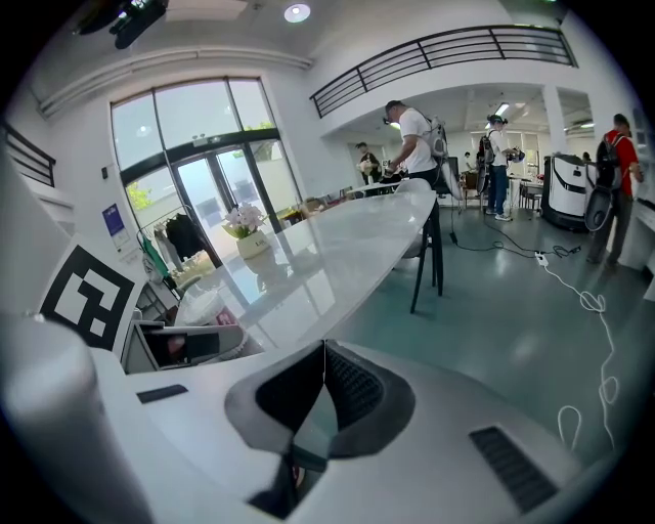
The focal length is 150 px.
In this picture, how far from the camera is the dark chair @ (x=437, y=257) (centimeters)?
Roughly 83 centimetres

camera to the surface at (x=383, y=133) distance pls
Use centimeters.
Roughly 422 centimetres

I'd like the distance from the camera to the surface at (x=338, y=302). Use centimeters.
Roughly 21 centimetres

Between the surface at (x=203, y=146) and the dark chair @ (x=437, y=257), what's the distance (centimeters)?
Roughly 393 centimetres

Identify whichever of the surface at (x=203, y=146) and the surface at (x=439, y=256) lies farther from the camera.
The surface at (x=203, y=146)

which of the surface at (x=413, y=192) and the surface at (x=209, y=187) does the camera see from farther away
The surface at (x=209, y=187)

